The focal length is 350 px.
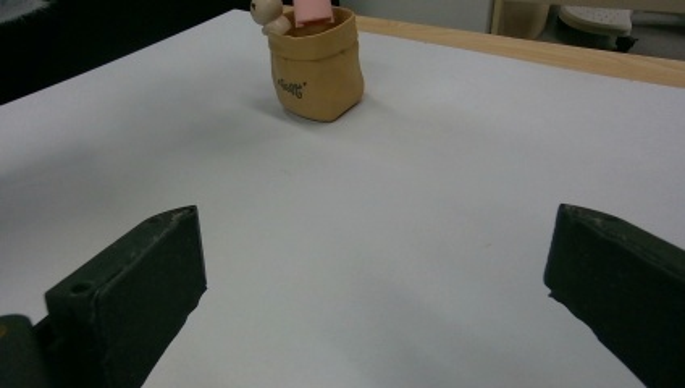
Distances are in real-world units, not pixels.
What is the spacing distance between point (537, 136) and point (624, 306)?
0.712ft

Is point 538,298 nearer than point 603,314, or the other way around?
point 603,314

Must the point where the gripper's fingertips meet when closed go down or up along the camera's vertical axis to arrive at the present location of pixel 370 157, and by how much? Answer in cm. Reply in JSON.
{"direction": "up", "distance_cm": 3.4}

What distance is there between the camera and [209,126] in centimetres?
34.2

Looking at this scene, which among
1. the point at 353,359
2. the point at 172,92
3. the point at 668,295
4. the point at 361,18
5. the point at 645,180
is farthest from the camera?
the point at 361,18

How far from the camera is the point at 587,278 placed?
75mm

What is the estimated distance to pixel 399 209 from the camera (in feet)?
0.738

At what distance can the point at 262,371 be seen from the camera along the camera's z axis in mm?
164

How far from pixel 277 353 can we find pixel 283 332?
0.41 inches

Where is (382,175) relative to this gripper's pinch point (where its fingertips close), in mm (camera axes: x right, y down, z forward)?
(20, -19, 139)

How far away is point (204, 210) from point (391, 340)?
161 millimetres

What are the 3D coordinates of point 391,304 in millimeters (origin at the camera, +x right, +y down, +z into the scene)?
(25, 56, 178)

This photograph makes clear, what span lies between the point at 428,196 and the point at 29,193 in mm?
339

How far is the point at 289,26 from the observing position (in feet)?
0.936

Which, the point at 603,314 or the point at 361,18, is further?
the point at 361,18

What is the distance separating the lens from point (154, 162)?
0.311 meters

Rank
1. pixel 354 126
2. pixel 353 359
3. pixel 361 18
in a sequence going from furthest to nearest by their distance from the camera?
pixel 361 18, pixel 354 126, pixel 353 359

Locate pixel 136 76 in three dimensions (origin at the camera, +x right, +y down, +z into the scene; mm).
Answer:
(-277, -158, 471)

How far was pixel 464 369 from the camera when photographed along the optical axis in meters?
0.151

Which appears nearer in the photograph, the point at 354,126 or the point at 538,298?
the point at 538,298

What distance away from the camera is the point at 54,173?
1.061 ft

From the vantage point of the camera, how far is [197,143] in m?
0.323

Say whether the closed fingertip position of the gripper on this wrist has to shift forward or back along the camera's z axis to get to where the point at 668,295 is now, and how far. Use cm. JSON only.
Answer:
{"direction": "back", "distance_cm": 5.2}

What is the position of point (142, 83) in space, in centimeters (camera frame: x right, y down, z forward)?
(-25.7, -14.3, 45.2)

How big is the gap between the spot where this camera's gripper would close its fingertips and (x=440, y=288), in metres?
0.090

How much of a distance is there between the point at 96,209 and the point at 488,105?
329 mm

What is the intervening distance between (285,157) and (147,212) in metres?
0.111
